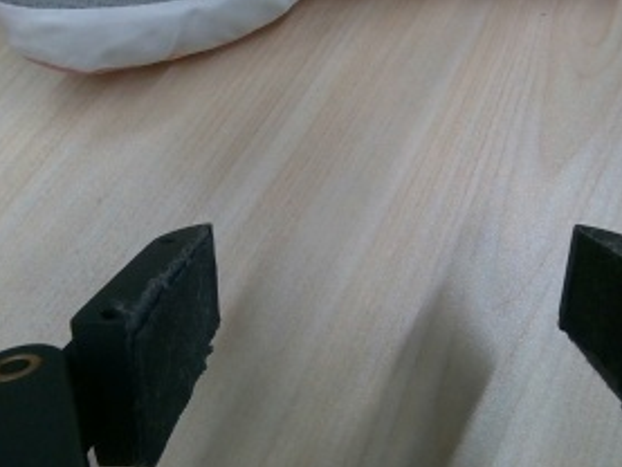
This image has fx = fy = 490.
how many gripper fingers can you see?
there are two gripper fingers in view.
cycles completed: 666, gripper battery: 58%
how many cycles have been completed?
666 cycles
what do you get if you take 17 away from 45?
45 minus 17 is 28.
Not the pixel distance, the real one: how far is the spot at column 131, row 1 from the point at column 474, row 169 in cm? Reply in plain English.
Between the spot at column 131, row 1 and the point at column 474, row 169, the distance is 10.1 cm.
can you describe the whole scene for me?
it's a view down onto a pale surface with a wood grain pattern. dark gripper fingers come in from the left and right, with shadows on the surface. part of something white and grey with a rounded edge shows at the top left.
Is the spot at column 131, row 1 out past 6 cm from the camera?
Yes
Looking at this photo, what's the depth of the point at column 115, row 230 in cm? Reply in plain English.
The point at column 115, row 230 is at a depth of 12.4 cm.
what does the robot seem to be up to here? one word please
reaching
